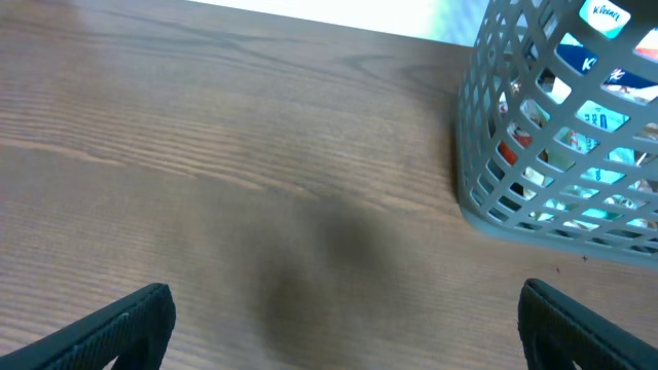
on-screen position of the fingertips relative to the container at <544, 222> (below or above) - below
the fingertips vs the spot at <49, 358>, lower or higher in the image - higher
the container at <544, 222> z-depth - 29.1cm
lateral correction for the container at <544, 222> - right
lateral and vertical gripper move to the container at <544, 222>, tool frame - 18.7cm to the right; 8.5cm down
